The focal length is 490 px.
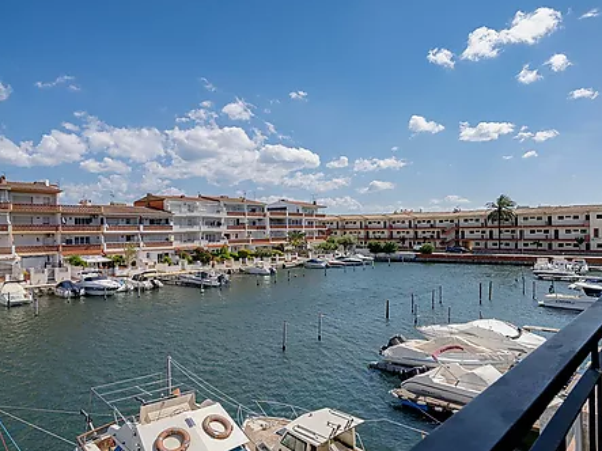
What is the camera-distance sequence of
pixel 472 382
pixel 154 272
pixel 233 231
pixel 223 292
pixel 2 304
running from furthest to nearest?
pixel 233 231 > pixel 154 272 > pixel 223 292 > pixel 2 304 > pixel 472 382

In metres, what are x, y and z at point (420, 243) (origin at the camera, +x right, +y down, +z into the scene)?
(18.16, 2.80, 73.74)

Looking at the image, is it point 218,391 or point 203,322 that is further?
point 203,322

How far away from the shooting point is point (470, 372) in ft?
44.4

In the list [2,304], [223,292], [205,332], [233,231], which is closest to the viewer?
[205,332]

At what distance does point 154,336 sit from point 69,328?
4850 mm

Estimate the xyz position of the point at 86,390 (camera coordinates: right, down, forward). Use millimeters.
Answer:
(-6569, 5062, 15063)

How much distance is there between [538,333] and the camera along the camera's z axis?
70.7 ft

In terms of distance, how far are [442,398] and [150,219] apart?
39685mm

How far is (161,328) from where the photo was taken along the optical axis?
23400 millimetres

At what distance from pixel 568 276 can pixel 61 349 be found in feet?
123

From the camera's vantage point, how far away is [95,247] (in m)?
42.3

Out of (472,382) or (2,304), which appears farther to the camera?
(2,304)

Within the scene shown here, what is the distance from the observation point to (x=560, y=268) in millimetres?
42745

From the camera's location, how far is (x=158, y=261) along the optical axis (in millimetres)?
45467

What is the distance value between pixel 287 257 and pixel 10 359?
39.6 metres

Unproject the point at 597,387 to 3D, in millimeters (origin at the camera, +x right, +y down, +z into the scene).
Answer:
(780, 427, 1262)

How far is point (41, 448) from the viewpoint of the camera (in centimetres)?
1136

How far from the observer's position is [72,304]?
30172 mm

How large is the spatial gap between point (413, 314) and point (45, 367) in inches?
689

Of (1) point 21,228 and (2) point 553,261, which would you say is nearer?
(1) point 21,228

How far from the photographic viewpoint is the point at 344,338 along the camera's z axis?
21.1 metres

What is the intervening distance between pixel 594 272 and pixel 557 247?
18.2 m
